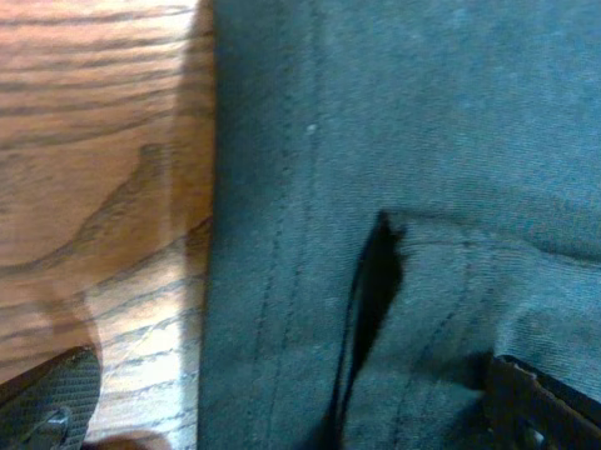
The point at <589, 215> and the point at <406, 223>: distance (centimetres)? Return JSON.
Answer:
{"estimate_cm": 5.5}
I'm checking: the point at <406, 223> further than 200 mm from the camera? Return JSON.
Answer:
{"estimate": false}
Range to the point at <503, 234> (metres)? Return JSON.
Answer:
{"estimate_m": 0.109}
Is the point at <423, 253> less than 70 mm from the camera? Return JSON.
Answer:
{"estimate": false}
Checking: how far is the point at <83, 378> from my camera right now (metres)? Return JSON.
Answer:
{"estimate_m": 0.089}
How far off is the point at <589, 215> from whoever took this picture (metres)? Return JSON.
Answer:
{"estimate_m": 0.113}
